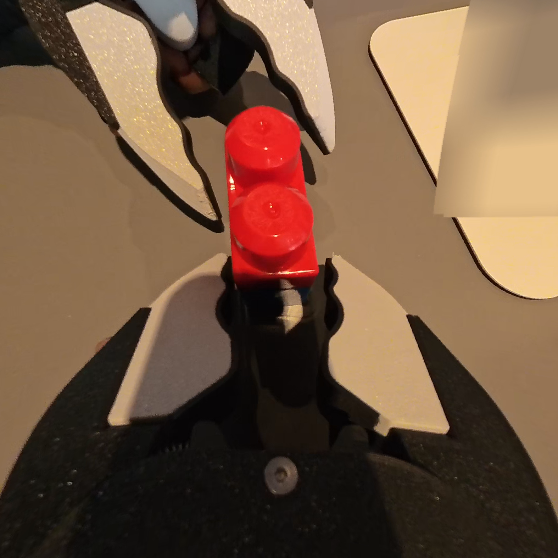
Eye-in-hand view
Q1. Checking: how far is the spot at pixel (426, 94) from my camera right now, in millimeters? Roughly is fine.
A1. 198 millimeters

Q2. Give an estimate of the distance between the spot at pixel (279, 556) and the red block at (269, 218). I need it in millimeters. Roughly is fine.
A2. 74 millimeters

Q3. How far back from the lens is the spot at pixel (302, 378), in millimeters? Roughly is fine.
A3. 147 millimeters

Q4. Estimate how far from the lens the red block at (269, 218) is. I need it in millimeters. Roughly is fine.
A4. 87 millimeters

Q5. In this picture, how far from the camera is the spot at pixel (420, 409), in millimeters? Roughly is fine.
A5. 66 millimeters

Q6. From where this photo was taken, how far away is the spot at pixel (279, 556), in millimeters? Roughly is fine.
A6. 42 millimeters

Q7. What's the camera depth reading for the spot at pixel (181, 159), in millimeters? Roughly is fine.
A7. 128 millimeters

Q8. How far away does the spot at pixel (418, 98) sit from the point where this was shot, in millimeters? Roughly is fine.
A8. 197 millimeters

